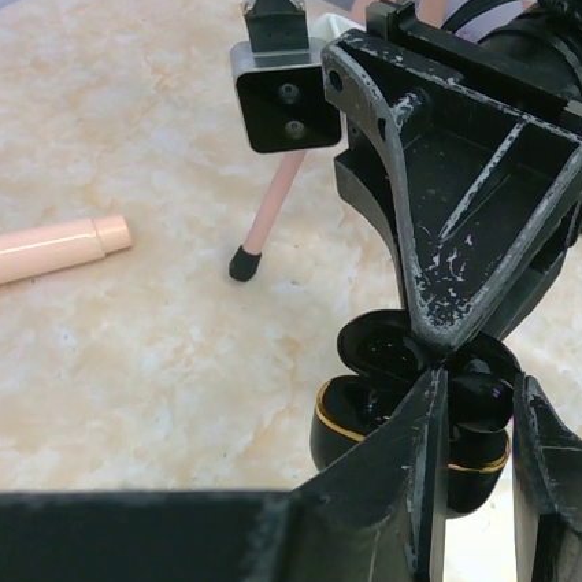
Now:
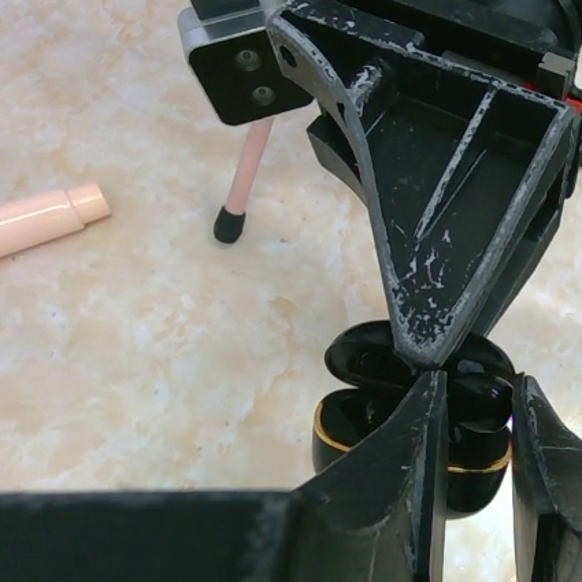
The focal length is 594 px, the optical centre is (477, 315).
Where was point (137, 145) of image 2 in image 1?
[163, 185]
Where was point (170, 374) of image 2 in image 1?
[173, 403]
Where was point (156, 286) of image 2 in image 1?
[168, 317]
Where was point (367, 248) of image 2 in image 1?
[374, 294]
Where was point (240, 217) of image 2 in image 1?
[256, 257]
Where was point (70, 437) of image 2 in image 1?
[68, 458]
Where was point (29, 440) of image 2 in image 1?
[26, 458]
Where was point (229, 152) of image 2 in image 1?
[250, 197]
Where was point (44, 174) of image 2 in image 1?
[72, 205]
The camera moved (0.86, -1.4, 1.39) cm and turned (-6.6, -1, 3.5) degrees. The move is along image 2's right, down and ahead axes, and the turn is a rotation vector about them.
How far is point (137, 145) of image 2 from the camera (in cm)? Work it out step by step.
Same point in image 1: (163, 185)
Lens distortion: small
Corrected for the turn = (163, 185) rotated by (6.6, 1, -3.5) degrees = (157, 133)
Disparity in x = 157 - 137 = 20 px
Pixels from centre = 157 - 477 = -320 px
Depth = (focal length · move right - pixels from centre · move ahead) / disparity = (594 · 0.86 - (-320) · 1.39) / 20 = (510.84 - (-444.8)) / 20 = 955.64 / 20 = 47.8 cm
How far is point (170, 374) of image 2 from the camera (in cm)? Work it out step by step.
Same point in image 1: (173, 403)
Lens distortion: small
Corrected for the turn = (173, 403) rotated by (6.6, 1, -3.5) degrees = (193, 351)
Disparity in x = 193 - 170 = 23 px
Pixels from centre = 193 - 477 = -284 px
Depth = (focal length · move right - pixels from centre · move ahead) / disparity = (594 · 0.86 - (-284) · 1.39) / 23 = (510.84 - (-394.76)) / 23 = 905.6 / 23 = 39.4 cm
